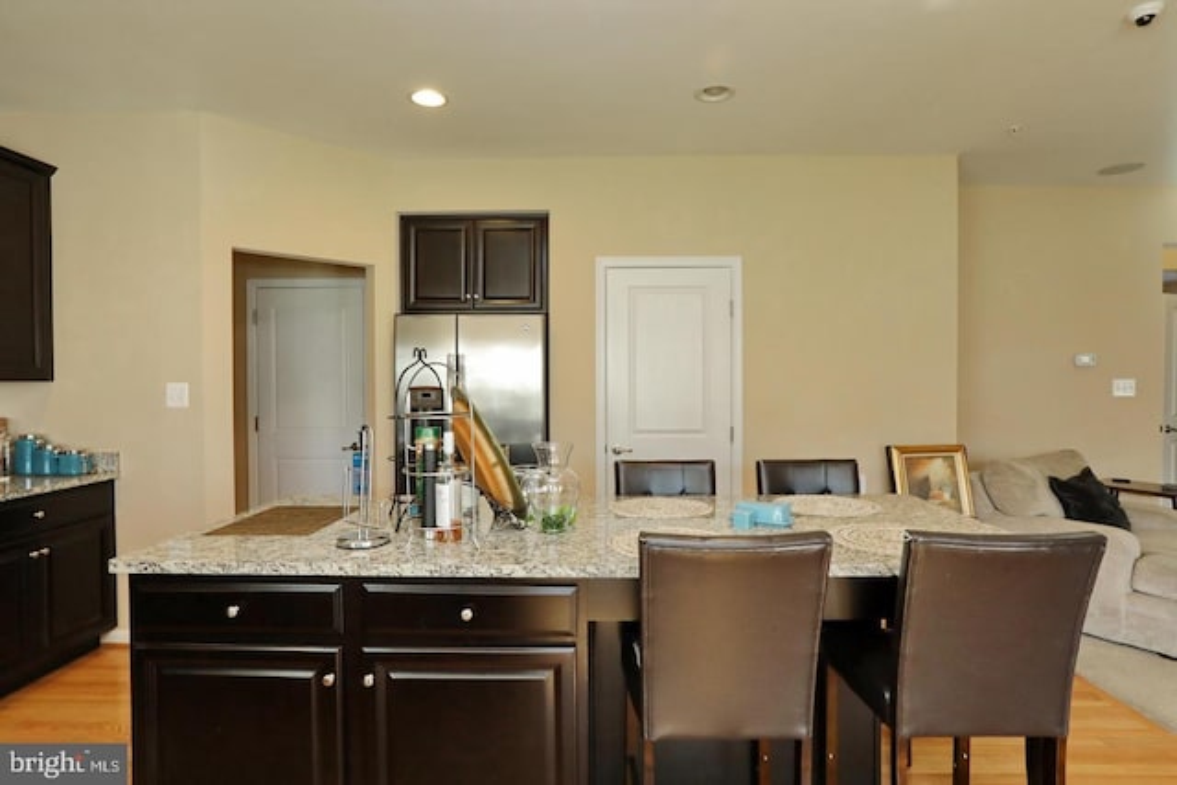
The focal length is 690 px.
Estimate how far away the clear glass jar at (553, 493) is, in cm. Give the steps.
Opposite edges: (542, 442), (558, 533)
Physical size ≈ 27.4 cm
Size in pixels = √((558 − 542)² + (533 − 442)²) = 92 px
Distance = focal length × physical size ÷ size in pixels = 690 × 27.4 ÷ 92 = 205.5 cm
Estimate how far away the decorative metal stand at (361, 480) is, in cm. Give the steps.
Opposite edges: (363, 424), (363, 551)
Physical size ≈ 35.2 cm
Size in pixels = 551 − 424 = 127 px
Distance = focal length × physical size ÷ size in pixels = 690 × 35.2 ÷ 127 = 191.2 cm
